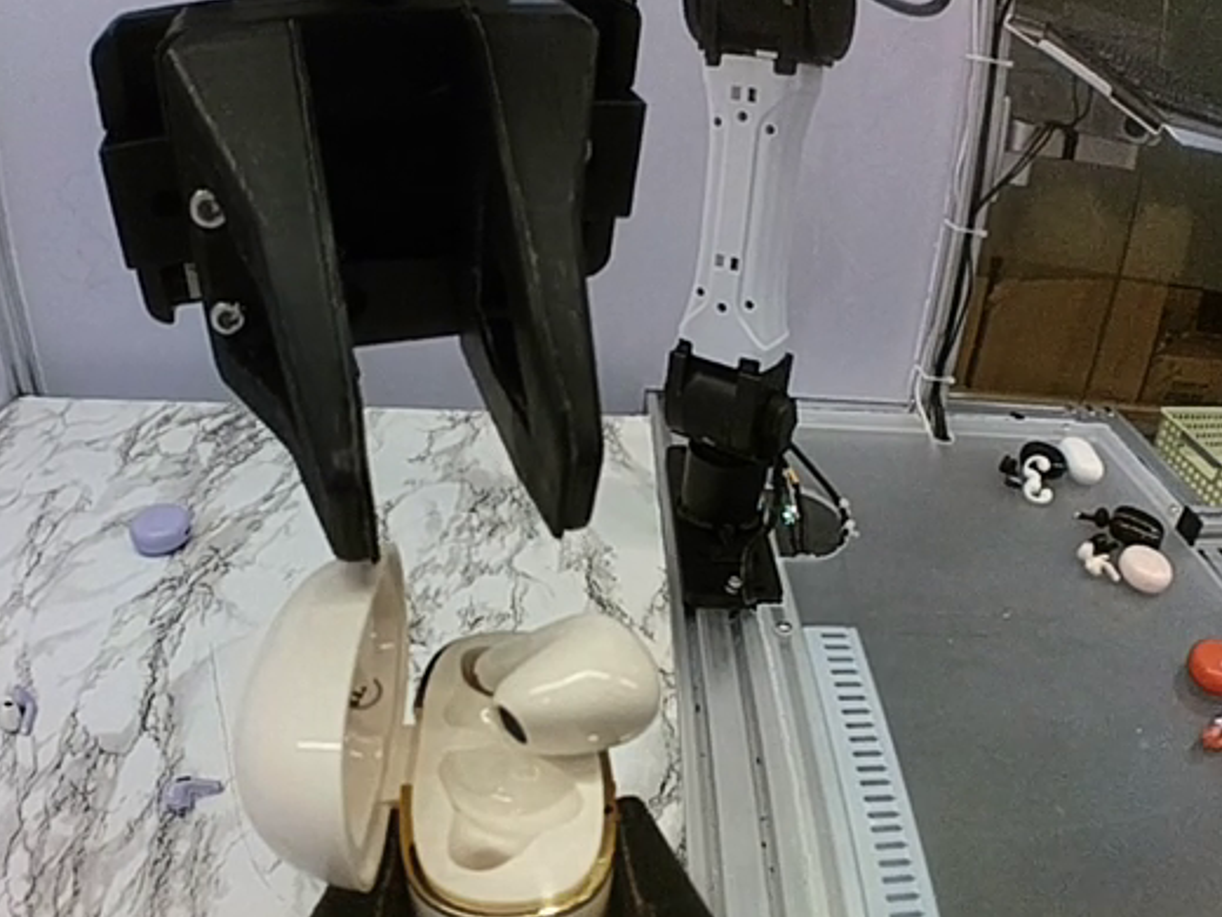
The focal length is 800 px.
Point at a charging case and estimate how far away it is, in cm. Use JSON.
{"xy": [506, 828], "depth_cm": 7.5}
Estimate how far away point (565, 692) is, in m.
0.08
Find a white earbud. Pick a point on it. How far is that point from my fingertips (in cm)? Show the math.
Where the fingertips would meet: pixel (510, 833), depth ≈ 9.3 cm
White earbud: pixel (574, 685), depth ≈ 8.0 cm
Ahead = object depth - fingertip depth = 8.0 - 9.3 = -1.3 cm
Right of the fingertips ≈ 0.7 cm
Down from the fingertips ≈ -2.5 cm
Distance = sqrt(ahead^2 + right^2 + down^2) = sqrt((-1.3)^2 + 0.7^2 + (-2.5)^2) = 2.9 cm
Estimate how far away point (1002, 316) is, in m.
2.29
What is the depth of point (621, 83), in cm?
14.5
